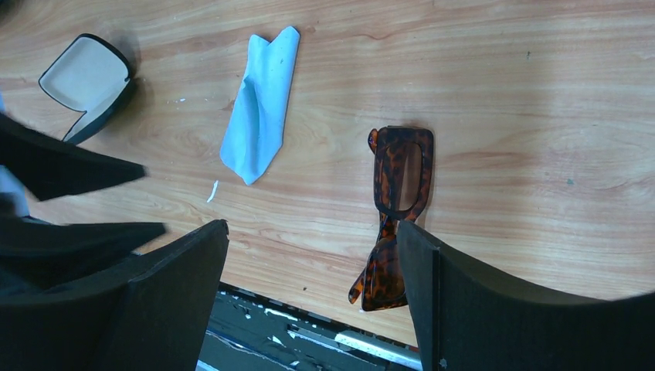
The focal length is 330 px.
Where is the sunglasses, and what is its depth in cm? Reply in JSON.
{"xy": [385, 260], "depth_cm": 24.9}
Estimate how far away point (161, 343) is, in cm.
8.9
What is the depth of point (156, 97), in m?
0.389
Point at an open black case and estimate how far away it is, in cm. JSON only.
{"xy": [84, 76], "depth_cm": 43.3}
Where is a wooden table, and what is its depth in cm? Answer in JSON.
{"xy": [541, 93], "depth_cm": 20.0}
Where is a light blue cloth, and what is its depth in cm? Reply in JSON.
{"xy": [259, 105], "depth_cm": 30.9}
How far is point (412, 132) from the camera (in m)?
0.230
